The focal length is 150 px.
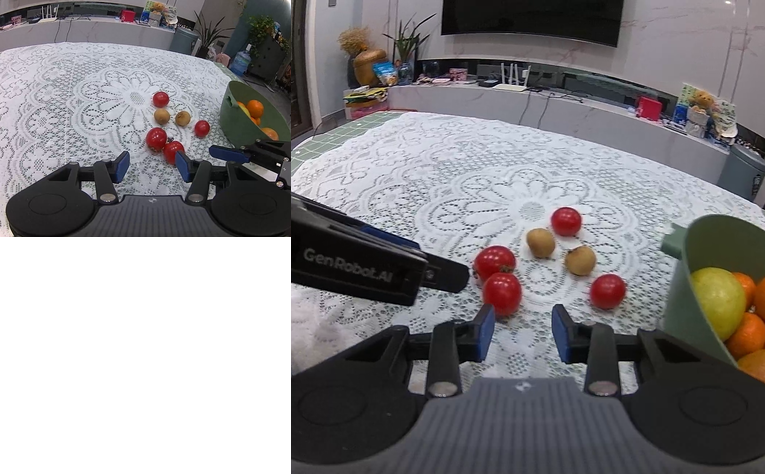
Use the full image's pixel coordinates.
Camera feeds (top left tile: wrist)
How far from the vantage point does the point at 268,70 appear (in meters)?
2.261

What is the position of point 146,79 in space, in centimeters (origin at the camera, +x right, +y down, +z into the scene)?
(0.3, -9.2, 35.3)

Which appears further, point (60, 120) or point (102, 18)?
point (102, 18)

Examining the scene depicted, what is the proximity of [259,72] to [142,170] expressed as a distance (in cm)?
317.5

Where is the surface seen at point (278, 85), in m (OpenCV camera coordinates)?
(3.762, -0.942, 2.914)

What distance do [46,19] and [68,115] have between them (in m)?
1.567

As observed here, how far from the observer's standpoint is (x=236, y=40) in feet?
6.443

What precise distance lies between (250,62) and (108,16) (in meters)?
2.345

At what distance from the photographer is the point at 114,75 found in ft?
1.091

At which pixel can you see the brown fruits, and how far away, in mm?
(162, 116), 243 mm

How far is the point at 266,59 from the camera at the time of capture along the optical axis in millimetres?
2020

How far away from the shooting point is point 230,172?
0.076 m

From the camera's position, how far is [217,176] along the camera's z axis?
3.44 inches

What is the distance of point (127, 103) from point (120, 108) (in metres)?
0.019

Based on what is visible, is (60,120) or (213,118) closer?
(60,120)

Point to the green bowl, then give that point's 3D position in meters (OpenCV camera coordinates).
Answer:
(232, 122), at (0.155, 0.008, 0.237)

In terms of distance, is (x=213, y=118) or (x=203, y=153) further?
(x=213, y=118)

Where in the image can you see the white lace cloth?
(61, 96)

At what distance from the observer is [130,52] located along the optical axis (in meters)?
0.457

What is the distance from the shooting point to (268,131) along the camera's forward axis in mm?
233
